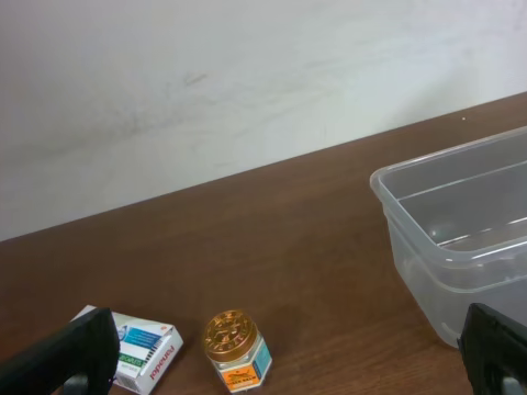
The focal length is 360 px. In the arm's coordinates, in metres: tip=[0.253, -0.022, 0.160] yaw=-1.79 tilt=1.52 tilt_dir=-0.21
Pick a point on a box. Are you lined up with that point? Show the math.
Box: at (149, 338)
Where the gripper would land if lowered straight down: below the picture
Error right in the picture: about -0.158 m
Error up in the picture: about 0.139 m
Picture right, in the arm's axes = (cos(yaw), sin(yaw)) = (cos(-1.79), sin(-1.79)) = (-0.217, -0.976)
Picture up, in the arm's axes = (-sin(yaw), cos(yaw)) = (0.976, -0.217)
Move = error right * picture right + error up * picture up = -0.158 * (-0.217, -0.976) + 0.139 * (0.976, -0.217) = (0.170, 0.124) m
New position = tip + move = (0.253, -0.022) + (0.170, 0.124) = (0.423, 0.102) m
Distance to move = sqrt(0.170^2 + 0.124^2) = 0.210 m
Lined up (within 0.02 m)? 0.210 >= 0.02, so no
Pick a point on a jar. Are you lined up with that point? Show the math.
Jar: at (237, 351)
Where the gripper would land if lowered straight down: below the picture
Error right in the picture: about -0.069 m
Error up in the picture: about 0.099 m
Picture right, in the arm's axes = (cos(yaw), sin(yaw)) = (cos(-1.79), sin(-1.79)) = (-0.217, -0.976)
Picture up, in the arm's axes = (-sin(yaw), cos(yaw)) = (0.976, -0.217)
Move = error right * picture right + error up * picture up = -0.069 * (-0.217, -0.976) + 0.099 * (0.976, -0.217) = (0.112, 0.046) m
New position = tip + move = (0.253, -0.022) + (0.112, 0.046) = (0.365, 0.024) m
Distance to move = sqrt(0.112^2 + 0.046^2) = 0.121 m
Lined up (within 0.02 m)? 0.121 >= 0.02, so no
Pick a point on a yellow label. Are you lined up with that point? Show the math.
Yellow label: at (239, 377)
Where the gripper would land if lowered straight down: below the picture
Error right in the picture: about -0.076 m
Error up in the picture: about 0.097 m
Picture right, in the arm's axes = (cos(yaw), sin(yaw)) = (cos(-1.79), sin(-1.79)) = (-0.217, -0.976)
Picture up, in the arm's axes = (-sin(yaw), cos(yaw)) = (0.976, -0.217)
Move = error right * picture right + error up * picture up = -0.076 * (-0.217, -0.976) + 0.097 * (0.976, -0.217) = (0.111, 0.053) m
New position = tip + move = (0.253, -0.022) + (0.111, 0.053) = (0.364, 0.031) m
Distance to move = sqrt(0.111^2 + 0.053^2) = 0.123 m
Lined up (within 0.02 m)? 0.123 >= 0.02, so no
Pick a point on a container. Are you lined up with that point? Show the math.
Container: at (513, 207)
Where the gripper would land if lowered straight down: below the picture
Error right in the picture: about 0.188 m
Error up in the picture: about 0.232 m
Picture right, in the arm's axes = (cos(yaw), sin(yaw)) = (cos(-1.79), sin(-1.79)) = (-0.217, -0.976)
Picture up, in the arm's axes = (-sin(yaw), cos(yaw)) = (0.976, -0.217)
Move = error right * picture right + error up * picture up = 0.188 * (-0.217, -0.976) + 0.232 * (0.976, -0.217) = (0.186, -0.234) m
New position = tip + move = (0.253, -0.022) + (0.186, -0.234) = (0.439, -0.256) m
Distance to move = sqrt(0.186^2 + (-0.234)^2) = 0.299 m
Lined up (within 0.02 m)? 0.299 >= 0.02, so no
